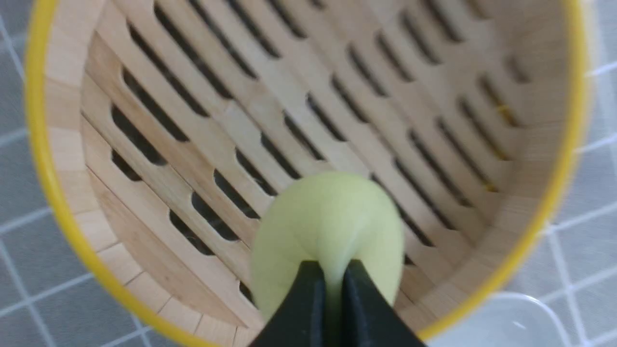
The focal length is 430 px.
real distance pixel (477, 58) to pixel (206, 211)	15.4 centimetres.
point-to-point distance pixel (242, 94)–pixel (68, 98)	7.9 centimetres.
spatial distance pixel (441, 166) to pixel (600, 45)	12.8 centimetres.
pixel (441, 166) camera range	22.5 centimetres.
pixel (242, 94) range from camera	21.4 centimetres.
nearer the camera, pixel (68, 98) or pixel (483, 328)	Pixel (68, 98).
